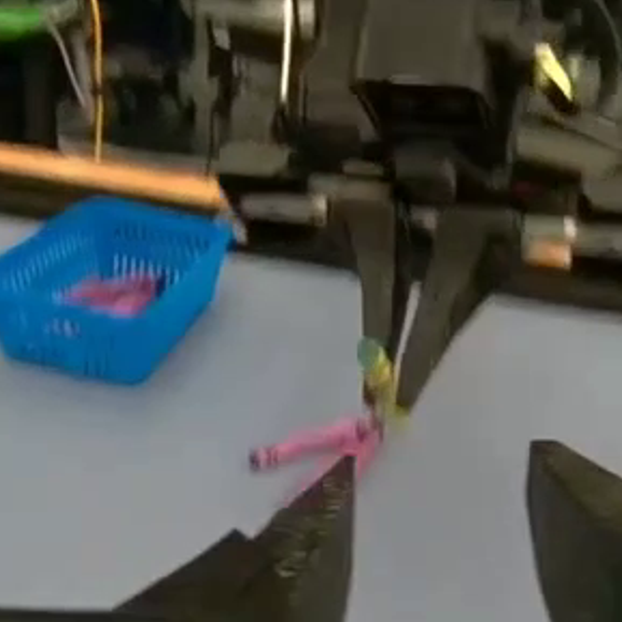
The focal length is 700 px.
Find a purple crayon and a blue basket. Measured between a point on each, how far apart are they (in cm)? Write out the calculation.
Purple crayon: pixel (349, 431), depth ≈ 41.2 cm
Blue basket: pixel (115, 237), depth ≈ 52.2 cm
Difference in the image plane ≈ 22.2 cm
Depth difference = 52.2 - 41.2 = 11.0 cm
Distance = √(difference in the image plane² + depth difference²) = √(22.2² + 11.0²) = 24.8 cm
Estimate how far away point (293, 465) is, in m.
0.388
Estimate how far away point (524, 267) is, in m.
0.632
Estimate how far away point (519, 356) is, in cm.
52.7
